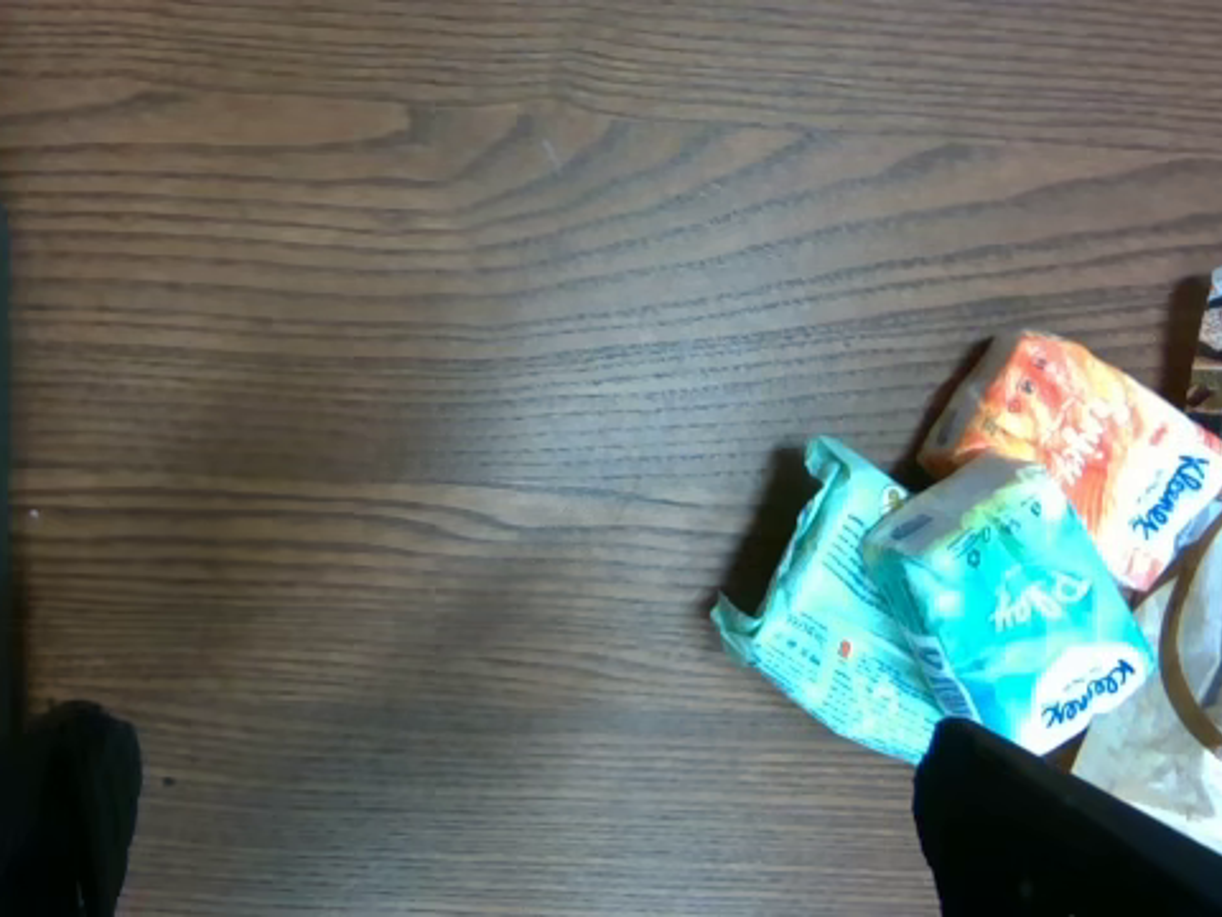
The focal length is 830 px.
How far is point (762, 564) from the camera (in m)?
0.27
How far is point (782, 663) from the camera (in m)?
0.24
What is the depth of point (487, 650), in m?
0.27
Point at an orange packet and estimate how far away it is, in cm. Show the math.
Position in the image: (1045, 406)
Edges: (963, 382), (1187, 523)
Size in pixels = sqrt((1187 - 963)**2 + (523 - 382)**2) = 265 px
True size ~ 7.9 cm
Depth = focal length * true size / size in pixels = 830 * 7.9 / 265 = 24.7 cm
